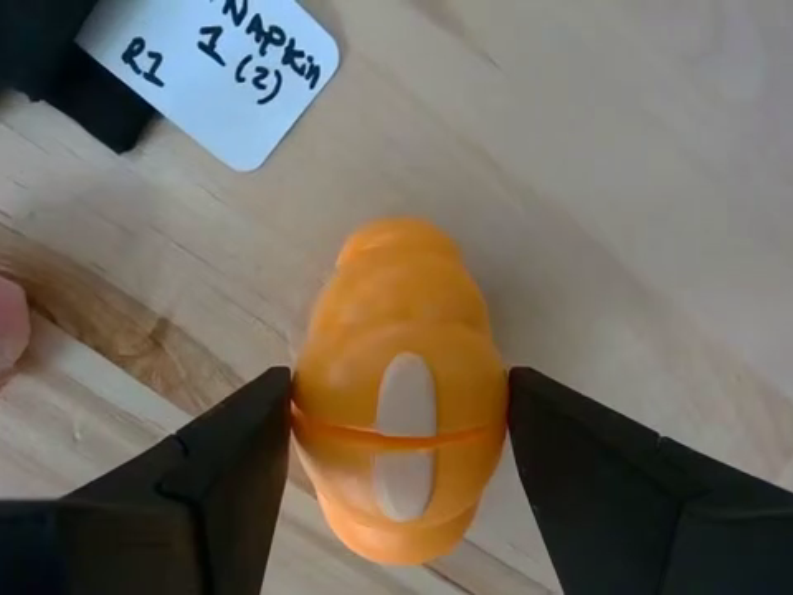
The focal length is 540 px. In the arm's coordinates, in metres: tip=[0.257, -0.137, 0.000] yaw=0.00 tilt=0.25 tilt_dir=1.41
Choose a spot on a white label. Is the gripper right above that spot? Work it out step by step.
White label: at (217, 66)
Spot straight below the gripper: (409, 395)
Error right in the image ~ -0.040 m
Error up in the image ~ 0.068 m
Image right, in the arm's axes = (cos(yaw), sin(yaw)) = (cos(0.00), sin(0.00)) = (1.000, 0.000)
Image up, in the arm's axes = (-sin(yaw), cos(yaw)) = (0.000, 1.000)
Move = error right * image right + error up * image up = -0.040 * (1.000, 0.000) + 0.068 * (0.000, 1.000) = (-0.040, 0.068) m
Goal = tip + move = (0.257, -0.137) + (-0.040, 0.068) = (0.217, -0.069) m
Distance to move = sqrt((-0.040)**2 + 0.068**2) = 0.079 m
Lined up (within 0.02 m)? 0.079 >= 0.02, so no
